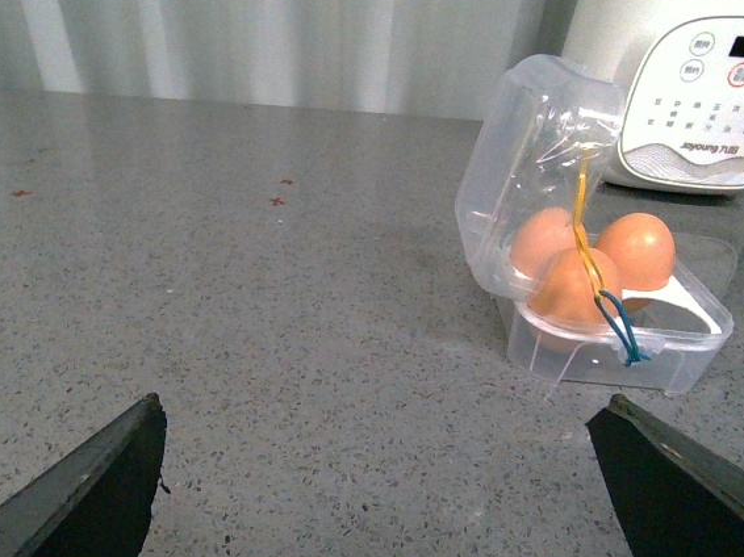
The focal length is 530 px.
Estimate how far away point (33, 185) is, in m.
0.440
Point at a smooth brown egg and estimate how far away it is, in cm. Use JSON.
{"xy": [638, 242], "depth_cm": 27.5}
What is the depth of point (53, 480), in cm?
7.4
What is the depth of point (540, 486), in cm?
20.7
